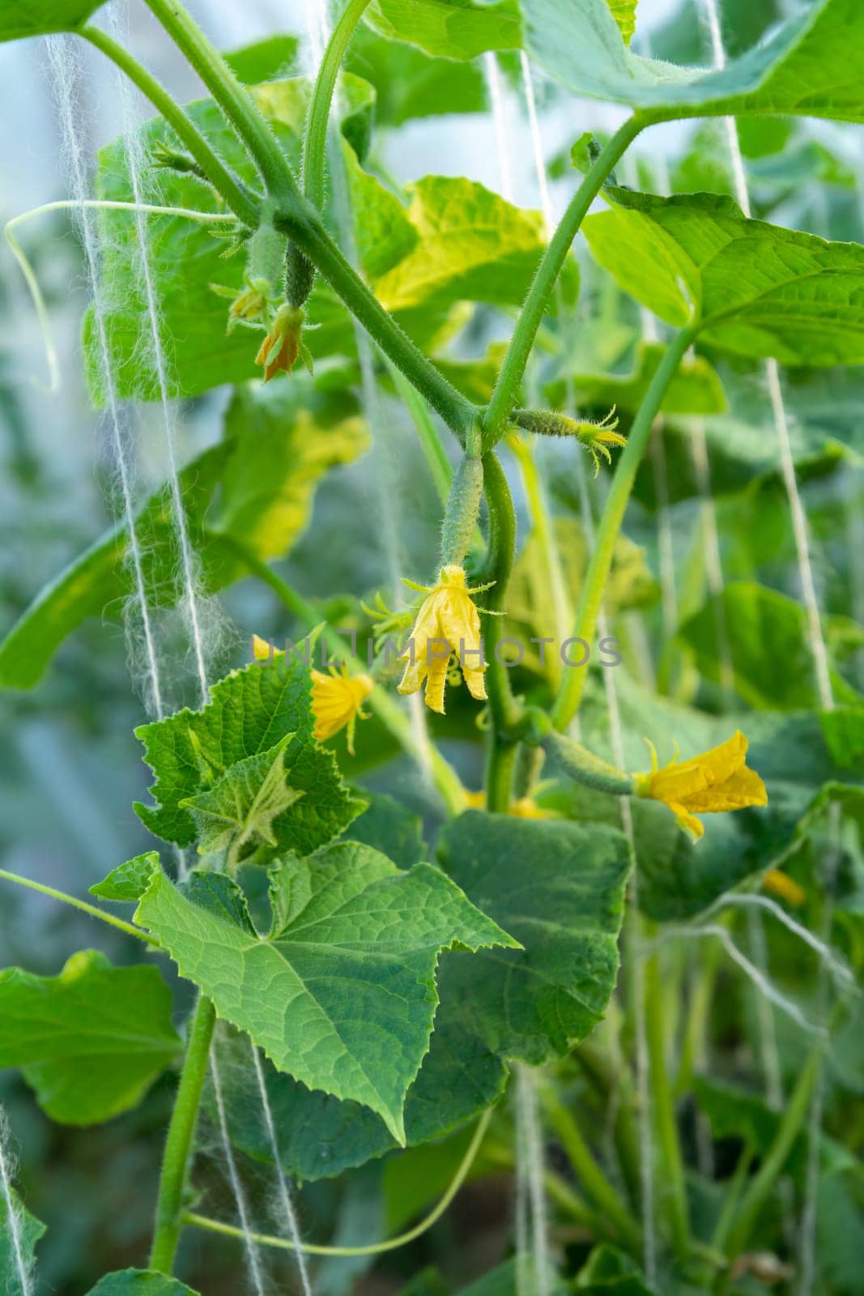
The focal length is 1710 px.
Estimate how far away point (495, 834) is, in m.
0.604
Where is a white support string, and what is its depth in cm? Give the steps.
Position in the image: (112, 405)
Endpoints: (56, 36), (159, 716)
Apparent size = sqrt((159 - 56)**2 + (716 - 36)**2) = 688 px
Real size ~ 21.8 cm
Distance from the camera = focal length * real size / apparent size = 1710 * 21.8 / 688 = 54.2 cm
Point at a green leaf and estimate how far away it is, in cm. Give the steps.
Position in the image: (330, 967)
Endpoints: (136, 920), (512, 944)
Apparent size = sqrt((512 - 136)**2 + (944 - 920)**2) = 377 px
Real size ~ 10.5 cm
Distance from the camera = focal length * real size / apparent size = 1710 * 10.5 / 377 = 47.6 cm
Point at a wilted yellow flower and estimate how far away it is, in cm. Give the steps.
Position in the image: (444, 639)
Endpoints: (436, 710), (453, 564)
Apparent size = sqrt((453 - 436)**2 + (710 - 564)**2) = 147 px
Real size ~ 4.2 cm
Distance from the camera = focal length * real size / apparent size = 1710 * 4.2 / 147 = 48.9 cm
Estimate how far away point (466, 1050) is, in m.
0.550
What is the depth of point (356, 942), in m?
0.494
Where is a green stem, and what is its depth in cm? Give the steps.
Position in the image: (613, 524)
Endpoints: (555, 726), (683, 330)
Apparent size = sqrt((683 - 555)**2 + (726 - 330)**2) = 416 px
Real size ~ 15.2 cm
Distance from the camera = focal length * real size / apparent size = 1710 * 15.2 / 416 = 62.5 cm
